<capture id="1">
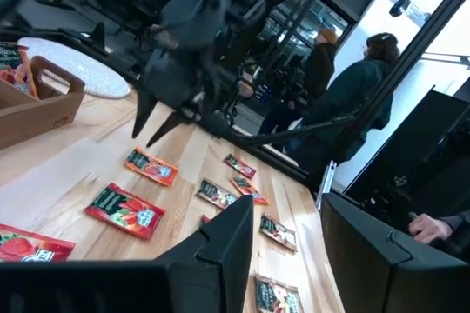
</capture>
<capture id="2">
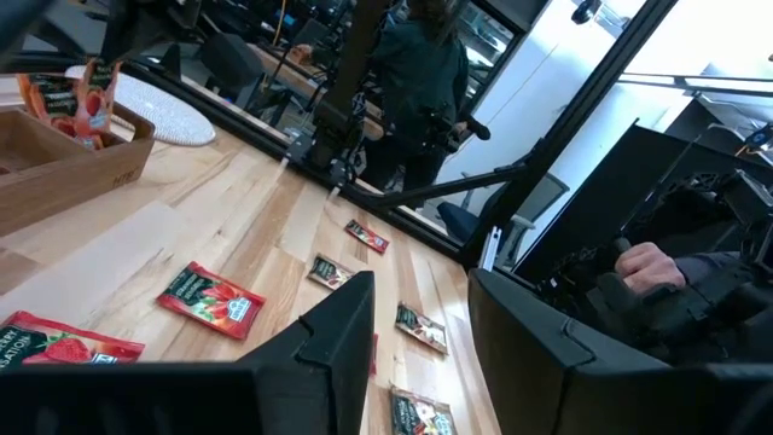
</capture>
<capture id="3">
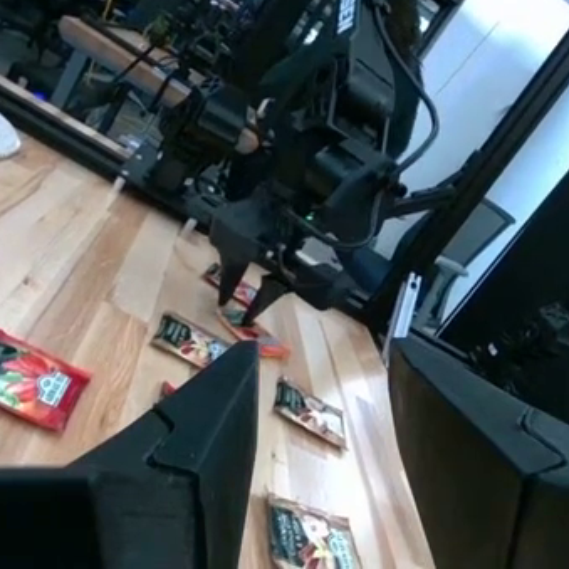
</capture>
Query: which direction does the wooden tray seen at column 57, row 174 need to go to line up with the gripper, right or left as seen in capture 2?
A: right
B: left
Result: A: right
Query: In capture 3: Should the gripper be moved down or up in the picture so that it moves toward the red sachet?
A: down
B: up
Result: A: down
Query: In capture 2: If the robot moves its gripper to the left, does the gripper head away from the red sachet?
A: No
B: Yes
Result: A: No
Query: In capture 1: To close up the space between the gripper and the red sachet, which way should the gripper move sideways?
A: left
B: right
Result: A: left
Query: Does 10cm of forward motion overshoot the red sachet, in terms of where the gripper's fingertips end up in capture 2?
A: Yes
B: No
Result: B: No
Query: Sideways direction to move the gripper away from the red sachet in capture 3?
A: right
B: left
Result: A: right
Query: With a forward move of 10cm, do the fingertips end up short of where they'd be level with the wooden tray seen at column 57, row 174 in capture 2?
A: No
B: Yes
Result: B: Yes
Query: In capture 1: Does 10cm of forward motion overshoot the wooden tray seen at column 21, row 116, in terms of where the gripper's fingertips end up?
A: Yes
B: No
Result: B: No
